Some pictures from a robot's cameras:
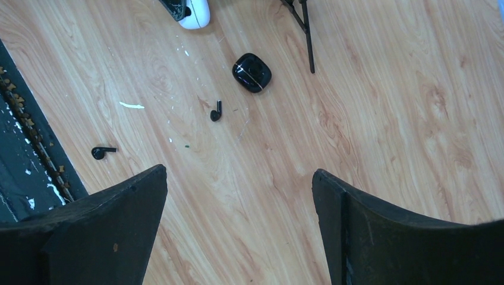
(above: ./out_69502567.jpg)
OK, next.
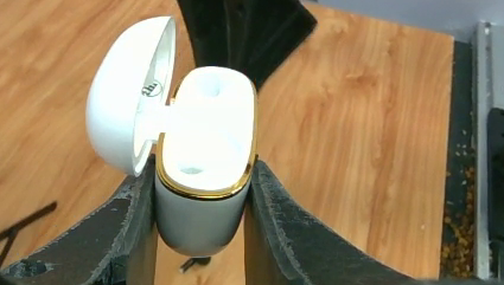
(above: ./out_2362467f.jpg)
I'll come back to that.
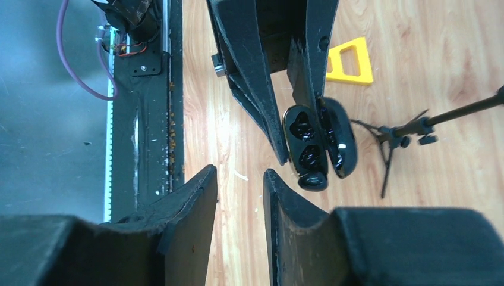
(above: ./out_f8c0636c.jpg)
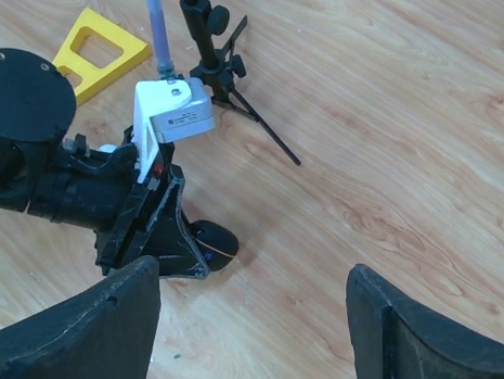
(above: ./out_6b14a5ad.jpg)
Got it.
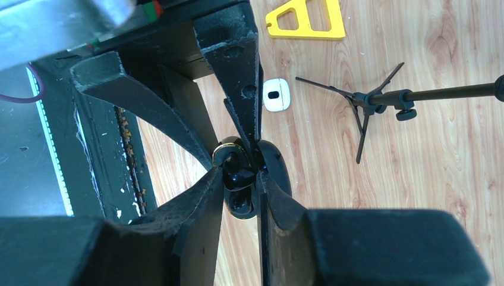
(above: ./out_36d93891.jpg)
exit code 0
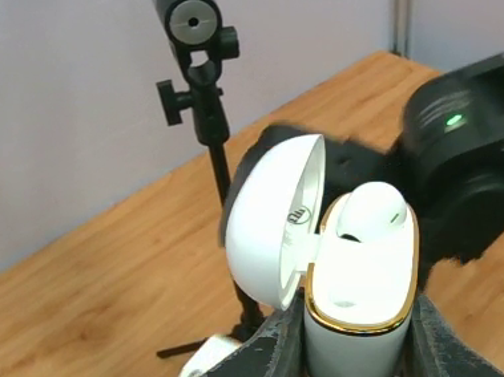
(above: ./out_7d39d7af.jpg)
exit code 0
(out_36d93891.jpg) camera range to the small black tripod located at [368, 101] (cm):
37.7
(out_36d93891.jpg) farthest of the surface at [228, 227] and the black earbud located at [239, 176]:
surface at [228, 227]
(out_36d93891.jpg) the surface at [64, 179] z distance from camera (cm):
45.2
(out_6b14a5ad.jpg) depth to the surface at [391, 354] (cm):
8.9
